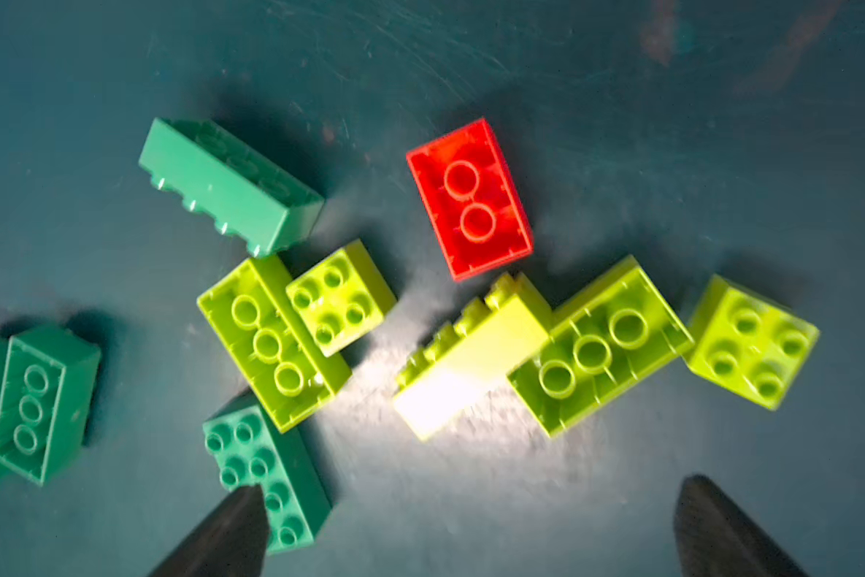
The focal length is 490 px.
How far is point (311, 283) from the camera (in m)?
0.198
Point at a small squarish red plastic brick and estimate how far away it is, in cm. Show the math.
Position in the image: (460, 163)
Edges: (446, 136), (498, 267)
Size in pixels = sqrt((498 - 446)**2 + (267 - 136)**2) = 141 px
True size ~ 4.9 cm
Depth = focal length * true size / size in pixels = 490 * 4.9 / 141 = 17.0 cm
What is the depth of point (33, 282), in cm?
25.2
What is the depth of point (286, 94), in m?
0.210
